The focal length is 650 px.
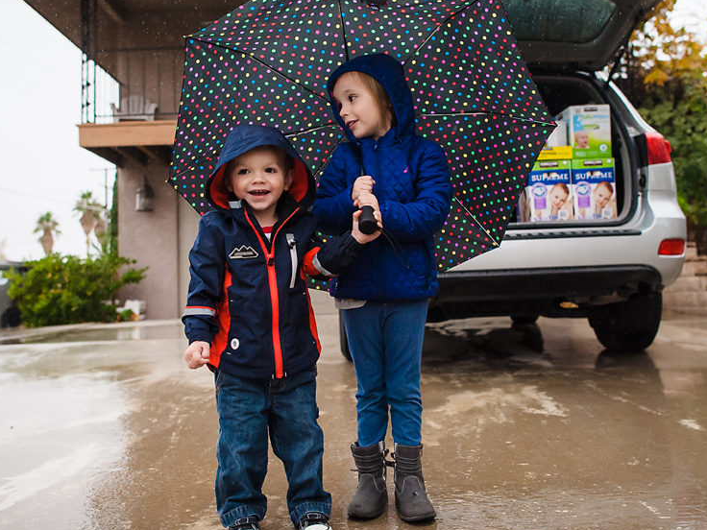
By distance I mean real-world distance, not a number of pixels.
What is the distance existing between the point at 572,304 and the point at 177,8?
8.40 m

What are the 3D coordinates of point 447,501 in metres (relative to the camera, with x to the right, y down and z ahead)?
(0.29, 0.73, 2.02)

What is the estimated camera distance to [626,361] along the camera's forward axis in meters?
4.19

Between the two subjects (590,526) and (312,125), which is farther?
(312,125)

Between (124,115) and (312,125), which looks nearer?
(312,125)

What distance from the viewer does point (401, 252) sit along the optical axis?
6.45 feet

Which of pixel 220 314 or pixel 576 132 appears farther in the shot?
pixel 576 132

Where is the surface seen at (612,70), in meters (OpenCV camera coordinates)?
(1.48, -1.11, 3.70)

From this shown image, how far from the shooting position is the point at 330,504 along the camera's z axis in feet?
6.30

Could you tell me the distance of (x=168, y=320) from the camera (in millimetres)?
9681

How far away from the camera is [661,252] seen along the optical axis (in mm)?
3394

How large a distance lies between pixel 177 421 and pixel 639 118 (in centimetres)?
300

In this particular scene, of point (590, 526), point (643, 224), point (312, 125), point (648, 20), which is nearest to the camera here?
point (590, 526)

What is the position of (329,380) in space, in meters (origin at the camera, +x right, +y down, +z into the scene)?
(-0.14, 0.69, 3.89)

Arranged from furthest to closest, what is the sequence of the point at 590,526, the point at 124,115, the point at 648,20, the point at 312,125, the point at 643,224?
the point at 124,115
the point at 648,20
the point at 643,224
the point at 312,125
the point at 590,526

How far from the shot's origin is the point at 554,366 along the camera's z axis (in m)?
4.16

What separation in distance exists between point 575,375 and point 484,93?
2.16m

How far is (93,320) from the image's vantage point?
9.36 meters

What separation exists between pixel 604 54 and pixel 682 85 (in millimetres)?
6401

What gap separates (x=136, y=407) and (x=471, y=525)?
216 centimetres

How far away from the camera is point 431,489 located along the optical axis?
2.13 meters

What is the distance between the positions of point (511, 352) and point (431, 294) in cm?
297

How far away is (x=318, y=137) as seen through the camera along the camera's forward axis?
2249 millimetres
